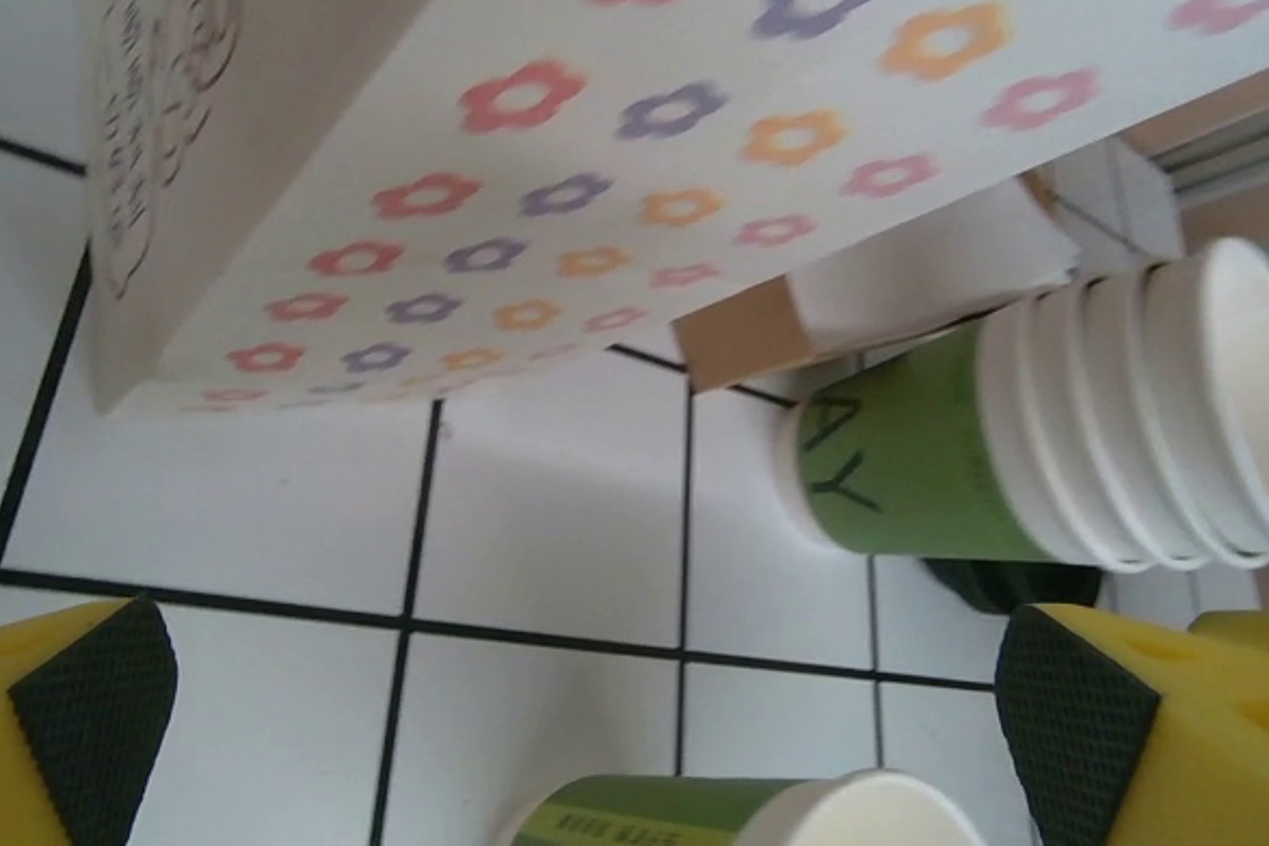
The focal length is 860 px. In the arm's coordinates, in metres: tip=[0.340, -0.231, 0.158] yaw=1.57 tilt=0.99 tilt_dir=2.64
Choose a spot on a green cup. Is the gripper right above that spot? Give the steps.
Green cup: at (896, 477)
Spot straight below the gripper: (220, 648)
Error right in the image ≈ 0.191 m
Error up in the image ≈ 0.054 m
Image right, in the arm's axes = (cos(yaw), sin(yaw)) = (cos(1.57), sin(1.57)) = (0.001, 1.000)
Image up, in the arm's axes = (-sin(yaw), cos(yaw)) = (-1.000, 0.001)
Move = error right × image right + error up × image up = 0.191 × (0.001, 1.000) + 0.054 × (-1.000, 0.001) = (-0.054, 0.191) m
Target = tip + move = (0.340, -0.231) + (-0.054, 0.191) = (0.286, -0.040) m
Length of the move = √((-0.054)² + 0.191²) = 0.198 m
Lined up (within 0.02 m)? 0.198 ≥ 0.02, so no
